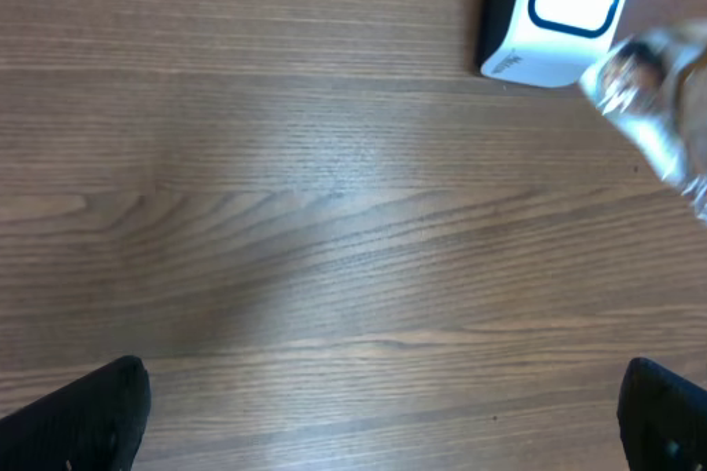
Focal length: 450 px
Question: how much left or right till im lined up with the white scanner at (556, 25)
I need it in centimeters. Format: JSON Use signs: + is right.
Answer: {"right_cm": 13.2}

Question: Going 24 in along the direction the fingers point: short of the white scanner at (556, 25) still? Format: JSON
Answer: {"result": false}

